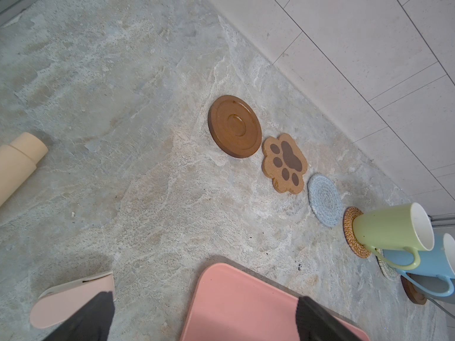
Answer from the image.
(1) Give the end-effector-frame move to the beige roll at [17, 164], all three parts. I need it in centimetres.
Solution: 17.6 centimeters to the left; 2.2 centimeters up; 10.9 centimeters forward
(2) how far is the blue-grey knit coaster at [326, 203] away from the gripper tips
I need it in centimetres.
Solution: around 41.3 centimeters
